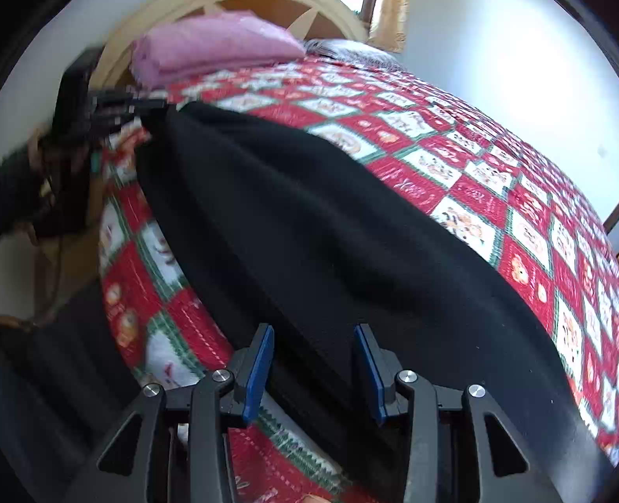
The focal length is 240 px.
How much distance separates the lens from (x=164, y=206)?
0.618ft

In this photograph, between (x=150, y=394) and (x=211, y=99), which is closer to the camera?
(x=150, y=394)

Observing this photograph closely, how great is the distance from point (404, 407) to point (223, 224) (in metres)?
0.144

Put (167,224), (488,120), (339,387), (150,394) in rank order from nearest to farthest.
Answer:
(150,394) < (339,387) < (167,224) < (488,120)

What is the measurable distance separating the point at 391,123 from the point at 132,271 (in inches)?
16.66

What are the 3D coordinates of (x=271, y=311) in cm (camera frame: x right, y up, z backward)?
(-2.1, -3.3, -12.8)

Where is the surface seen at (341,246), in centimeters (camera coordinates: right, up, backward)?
(1.9, 0.3, -14.1)

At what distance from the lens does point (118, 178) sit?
23.8 centimetres

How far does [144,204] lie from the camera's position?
208 millimetres

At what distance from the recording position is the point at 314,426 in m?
0.105

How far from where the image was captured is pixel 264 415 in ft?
0.372

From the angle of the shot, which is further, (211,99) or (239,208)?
(211,99)

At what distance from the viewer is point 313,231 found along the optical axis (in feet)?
0.484

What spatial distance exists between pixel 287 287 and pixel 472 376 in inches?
4.78

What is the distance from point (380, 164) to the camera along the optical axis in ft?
0.853

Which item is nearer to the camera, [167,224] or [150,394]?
[150,394]

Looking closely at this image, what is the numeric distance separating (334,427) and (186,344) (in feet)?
0.350

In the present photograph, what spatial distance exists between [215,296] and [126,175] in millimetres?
247

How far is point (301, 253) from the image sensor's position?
0.468 feet

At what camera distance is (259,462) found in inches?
3.79

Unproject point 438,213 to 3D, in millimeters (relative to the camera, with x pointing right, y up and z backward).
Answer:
(130, 40, -218)

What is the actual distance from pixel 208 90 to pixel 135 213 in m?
0.367

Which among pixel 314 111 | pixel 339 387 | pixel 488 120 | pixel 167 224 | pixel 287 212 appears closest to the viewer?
pixel 339 387
